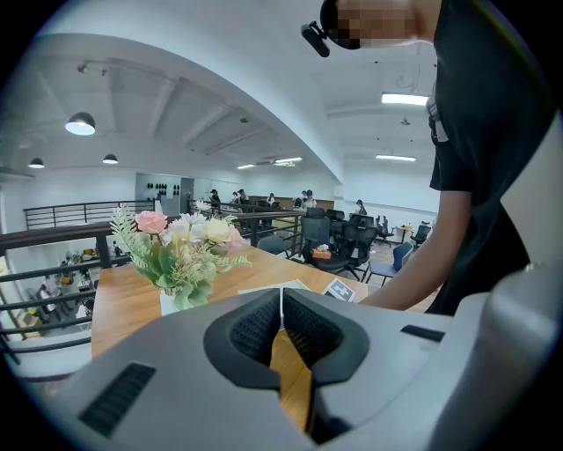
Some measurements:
So how much further back is pixel x=394, y=228 than pixel x=369, y=218, then (meters)?

2.79 metres

Which is nearer to us in this shot, pixel x=302, y=286 or pixel x=390, y=225?

pixel x=302, y=286

Estimate the distance between the camera and pixel x=289, y=305. [meters]

0.09 metres

So how far away from us is pixel x=339, y=206 in this picture (meters)?

5.50 metres

Now find how far pixel x=289, y=305 is from pixel x=339, y=206. [meters]

6.04 metres

Kindly provide the distance between pixel x=394, y=228 and pixel x=390, y=225. [meters]

0.21 metres

